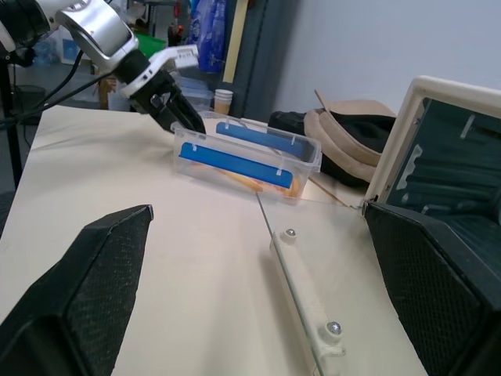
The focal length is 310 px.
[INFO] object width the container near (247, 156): 176 mm
